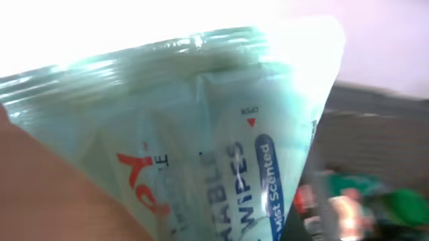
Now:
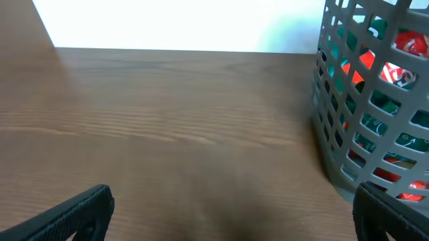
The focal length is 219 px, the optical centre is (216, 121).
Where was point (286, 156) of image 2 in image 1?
out of view
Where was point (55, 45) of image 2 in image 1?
out of view
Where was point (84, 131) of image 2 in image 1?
out of view
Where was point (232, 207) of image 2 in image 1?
out of view
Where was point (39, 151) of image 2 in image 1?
out of view
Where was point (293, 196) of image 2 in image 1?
out of view
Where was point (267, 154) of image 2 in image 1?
out of view
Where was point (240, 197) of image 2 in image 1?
out of view
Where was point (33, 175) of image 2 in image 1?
out of view
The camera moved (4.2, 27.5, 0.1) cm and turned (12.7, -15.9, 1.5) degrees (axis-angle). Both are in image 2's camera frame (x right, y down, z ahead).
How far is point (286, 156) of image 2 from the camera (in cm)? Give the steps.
Match in image 1: out of view, so can't triangulate
Estimated depth ≈ 30.8 cm
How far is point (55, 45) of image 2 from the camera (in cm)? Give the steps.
Match in image 1: out of view, so can't triangulate
Estimated depth ≈ 64.1 cm
